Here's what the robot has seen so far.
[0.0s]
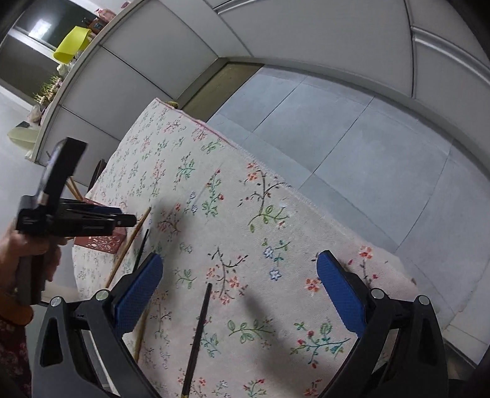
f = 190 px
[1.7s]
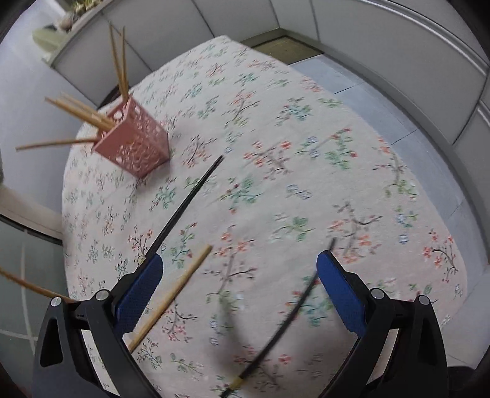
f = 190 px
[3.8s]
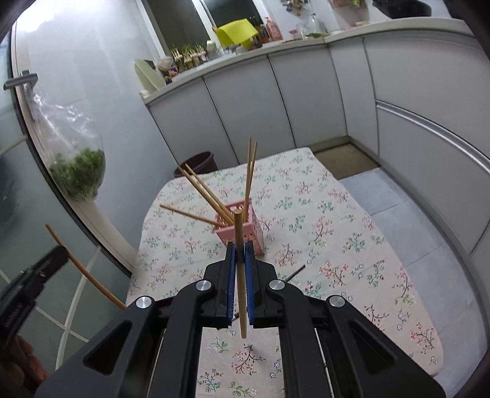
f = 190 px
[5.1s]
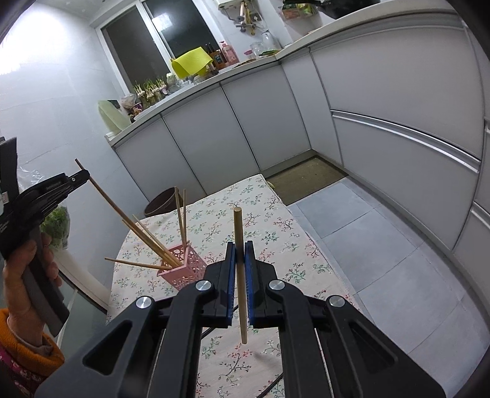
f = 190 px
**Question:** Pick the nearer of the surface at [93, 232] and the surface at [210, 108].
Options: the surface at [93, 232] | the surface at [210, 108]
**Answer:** the surface at [93, 232]

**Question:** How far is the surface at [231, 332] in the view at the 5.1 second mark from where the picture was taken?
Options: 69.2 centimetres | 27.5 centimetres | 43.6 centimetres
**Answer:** 27.5 centimetres

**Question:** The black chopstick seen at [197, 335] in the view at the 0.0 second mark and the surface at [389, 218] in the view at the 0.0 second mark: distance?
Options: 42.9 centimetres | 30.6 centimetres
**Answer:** 42.9 centimetres

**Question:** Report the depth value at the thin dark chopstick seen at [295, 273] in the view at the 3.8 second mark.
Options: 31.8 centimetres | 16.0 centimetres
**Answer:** 31.8 centimetres

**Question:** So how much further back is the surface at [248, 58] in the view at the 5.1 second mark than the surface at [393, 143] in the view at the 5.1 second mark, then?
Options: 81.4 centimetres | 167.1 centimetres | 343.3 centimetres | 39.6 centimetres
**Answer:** 81.4 centimetres

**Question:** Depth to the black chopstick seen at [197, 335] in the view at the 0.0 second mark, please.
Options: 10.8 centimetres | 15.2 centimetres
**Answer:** 15.2 centimetres

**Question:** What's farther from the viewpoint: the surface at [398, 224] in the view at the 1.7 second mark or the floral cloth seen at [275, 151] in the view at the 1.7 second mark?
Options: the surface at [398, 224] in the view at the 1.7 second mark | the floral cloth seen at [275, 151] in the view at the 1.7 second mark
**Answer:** the floral cloth seen at [275, 151] in the view at the 1.7 second mark

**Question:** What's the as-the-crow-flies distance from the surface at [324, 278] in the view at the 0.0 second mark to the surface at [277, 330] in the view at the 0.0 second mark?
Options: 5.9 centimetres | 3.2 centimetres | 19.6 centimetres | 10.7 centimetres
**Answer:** 5.9 centimetres

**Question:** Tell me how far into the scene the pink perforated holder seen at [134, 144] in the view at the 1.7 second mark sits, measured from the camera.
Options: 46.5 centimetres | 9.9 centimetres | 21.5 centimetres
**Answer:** 21.5 centimetres

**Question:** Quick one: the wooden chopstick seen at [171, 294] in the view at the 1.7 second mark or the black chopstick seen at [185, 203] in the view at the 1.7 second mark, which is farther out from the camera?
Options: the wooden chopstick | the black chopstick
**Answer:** the black chopstick

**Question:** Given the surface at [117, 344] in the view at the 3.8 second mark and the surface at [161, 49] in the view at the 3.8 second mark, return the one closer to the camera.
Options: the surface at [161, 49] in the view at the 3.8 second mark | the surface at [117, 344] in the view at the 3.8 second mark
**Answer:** the surface at [117, 344] in the view at the 3.8 second mark

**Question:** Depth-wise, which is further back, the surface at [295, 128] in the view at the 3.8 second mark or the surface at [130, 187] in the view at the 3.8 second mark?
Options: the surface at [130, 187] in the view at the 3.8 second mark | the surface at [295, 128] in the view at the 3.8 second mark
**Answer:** the surface at [295, 128] in the view at the 3.8 second mark

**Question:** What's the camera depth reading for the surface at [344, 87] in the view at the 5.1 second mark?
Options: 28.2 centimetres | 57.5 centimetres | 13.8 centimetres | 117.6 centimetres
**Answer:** 57.5 centimetres

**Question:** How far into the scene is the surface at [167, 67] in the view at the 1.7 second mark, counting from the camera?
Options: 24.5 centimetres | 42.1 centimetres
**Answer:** 42.1 centimetres

